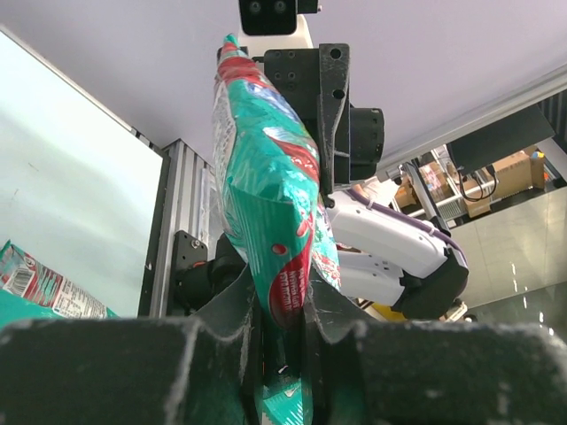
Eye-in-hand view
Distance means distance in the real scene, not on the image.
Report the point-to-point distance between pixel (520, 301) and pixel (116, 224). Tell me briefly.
Around 5015 millimetres.

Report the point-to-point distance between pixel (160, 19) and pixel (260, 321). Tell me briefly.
Around 553 millimetres.

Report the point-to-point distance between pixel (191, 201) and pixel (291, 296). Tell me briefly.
Around 570 millimetres.

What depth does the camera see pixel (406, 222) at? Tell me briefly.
430 millimetres, roughly.

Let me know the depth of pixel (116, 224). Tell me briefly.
Estimated at 467 millimetres.

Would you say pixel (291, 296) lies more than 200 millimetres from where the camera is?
No

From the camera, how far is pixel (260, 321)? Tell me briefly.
Depth: 95 millimetres.

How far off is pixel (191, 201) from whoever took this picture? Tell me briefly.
Its depth is about 639 millimetres.

